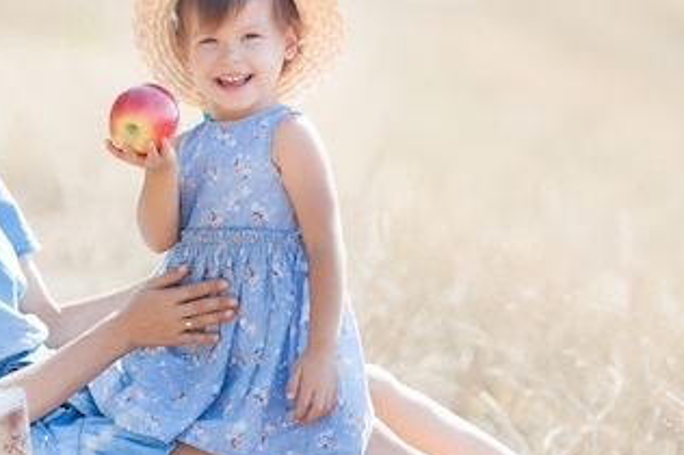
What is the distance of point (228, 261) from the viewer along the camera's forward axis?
10.7ft

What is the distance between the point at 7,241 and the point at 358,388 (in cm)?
102

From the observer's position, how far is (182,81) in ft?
11.8

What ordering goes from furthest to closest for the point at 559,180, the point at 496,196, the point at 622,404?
the point at 559,180, the point at 496,196, the point at 622,404

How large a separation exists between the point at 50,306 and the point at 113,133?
78 cm

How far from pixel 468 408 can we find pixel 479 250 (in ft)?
5.75

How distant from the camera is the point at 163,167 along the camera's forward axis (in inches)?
125

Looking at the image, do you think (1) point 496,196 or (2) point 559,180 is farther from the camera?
(2) point 559,180

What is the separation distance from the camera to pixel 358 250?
5.74 metres

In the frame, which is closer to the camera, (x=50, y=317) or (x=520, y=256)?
(x=50, y=317)

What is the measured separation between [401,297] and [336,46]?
6.53 ft

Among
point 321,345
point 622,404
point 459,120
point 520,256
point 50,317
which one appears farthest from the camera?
point 459,120

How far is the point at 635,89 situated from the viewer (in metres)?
23.1

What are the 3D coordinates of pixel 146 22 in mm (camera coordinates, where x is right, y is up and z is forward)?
(-463, 484, 3501)

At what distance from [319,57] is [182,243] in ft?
1.86

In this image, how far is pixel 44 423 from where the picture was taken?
333cm

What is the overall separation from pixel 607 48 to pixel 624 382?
2170 cm

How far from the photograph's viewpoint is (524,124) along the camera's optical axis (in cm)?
1680

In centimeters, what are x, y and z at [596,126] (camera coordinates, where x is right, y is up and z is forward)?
(308, 122, 1814)

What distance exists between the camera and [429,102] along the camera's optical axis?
16.3m

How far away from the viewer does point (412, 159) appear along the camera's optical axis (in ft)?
36.9

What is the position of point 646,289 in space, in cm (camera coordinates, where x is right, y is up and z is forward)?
(127, -26, 626)

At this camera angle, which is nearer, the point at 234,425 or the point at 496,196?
the point at 234,425
